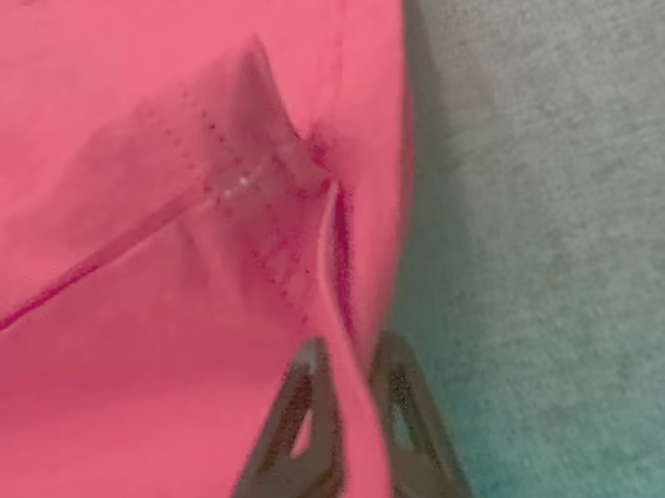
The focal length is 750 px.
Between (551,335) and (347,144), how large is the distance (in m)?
0.047

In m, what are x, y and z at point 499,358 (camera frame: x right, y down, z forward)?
(0.026, 0.017, 0.117)

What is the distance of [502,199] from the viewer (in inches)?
5.18

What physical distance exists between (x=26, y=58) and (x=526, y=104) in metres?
0.137

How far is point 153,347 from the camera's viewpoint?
127 mm

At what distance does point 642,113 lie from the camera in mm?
130

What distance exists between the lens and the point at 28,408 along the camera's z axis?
0.137m

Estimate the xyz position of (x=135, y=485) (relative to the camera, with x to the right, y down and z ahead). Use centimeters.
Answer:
(-3.1, 3.7, 11.6)

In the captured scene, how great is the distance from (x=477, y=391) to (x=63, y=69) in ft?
0.458

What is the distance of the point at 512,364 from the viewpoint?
11.5 cm

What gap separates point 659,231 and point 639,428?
0.032m

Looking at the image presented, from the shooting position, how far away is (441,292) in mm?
126

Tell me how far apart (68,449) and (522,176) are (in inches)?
3.64

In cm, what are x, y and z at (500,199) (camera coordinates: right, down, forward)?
(2.9, -0.9, 13.1)

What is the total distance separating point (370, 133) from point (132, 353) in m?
0.056

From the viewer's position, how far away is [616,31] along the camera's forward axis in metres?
0.142

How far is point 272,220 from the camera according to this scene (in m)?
0.117

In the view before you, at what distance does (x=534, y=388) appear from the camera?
11.2 centimetres
